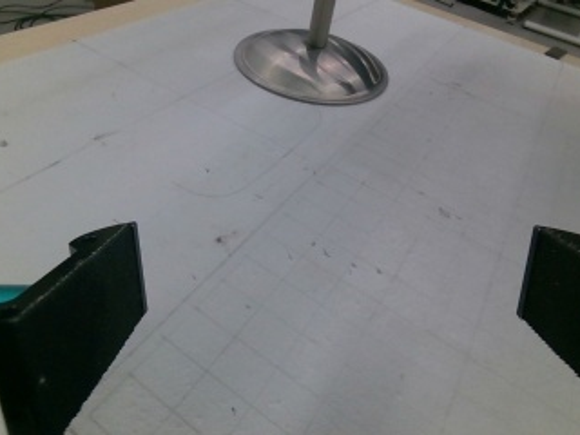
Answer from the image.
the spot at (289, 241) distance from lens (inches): 8.8
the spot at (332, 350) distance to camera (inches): 7.1
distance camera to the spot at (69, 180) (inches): 9.1
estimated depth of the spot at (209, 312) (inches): 7.3
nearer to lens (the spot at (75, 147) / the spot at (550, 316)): spot at (550, 316)
